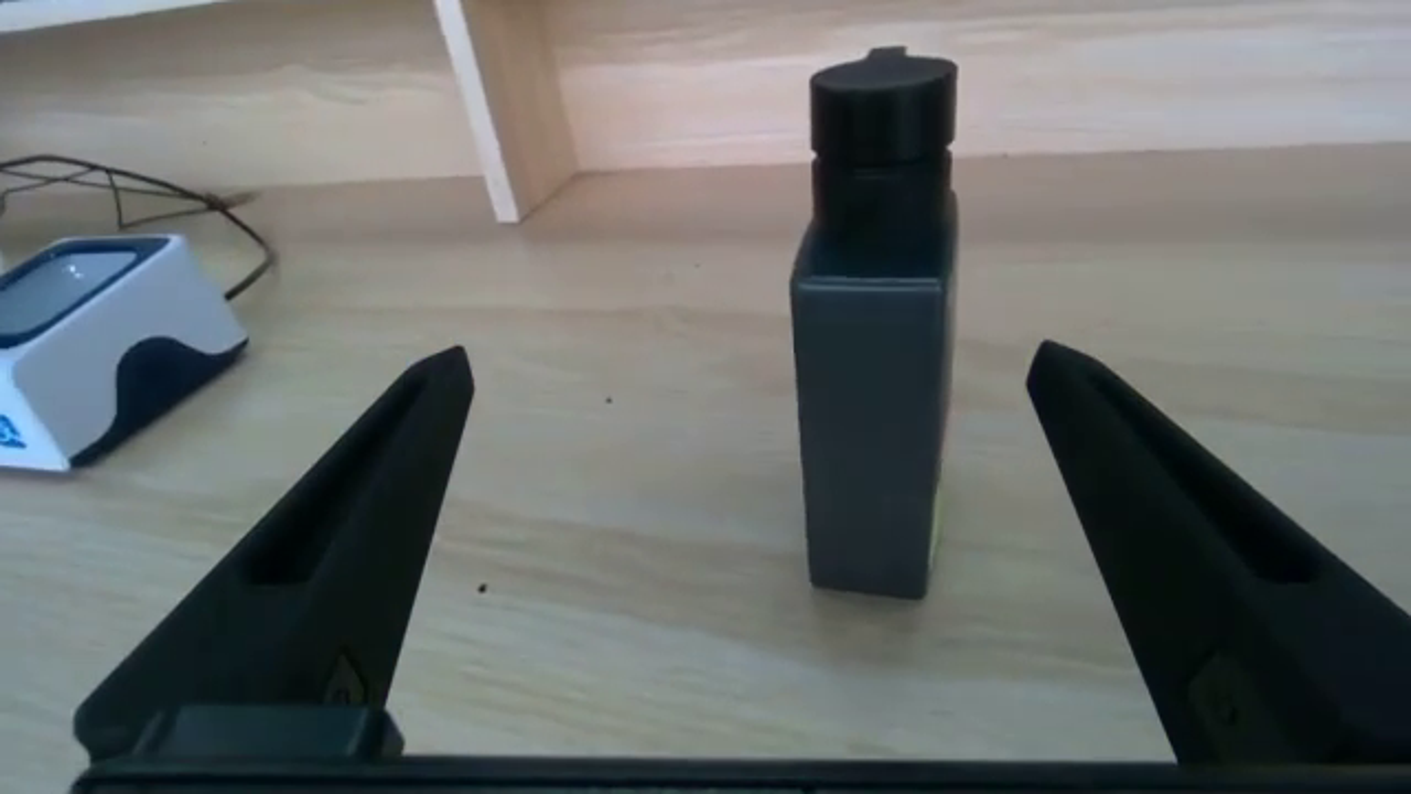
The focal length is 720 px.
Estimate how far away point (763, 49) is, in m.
0.485
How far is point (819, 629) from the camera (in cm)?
20.2
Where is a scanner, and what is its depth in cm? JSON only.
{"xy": [100, 342], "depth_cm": 33.3}
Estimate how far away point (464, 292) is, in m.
0.427
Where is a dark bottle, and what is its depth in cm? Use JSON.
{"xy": [876, 378], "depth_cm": 16.5}
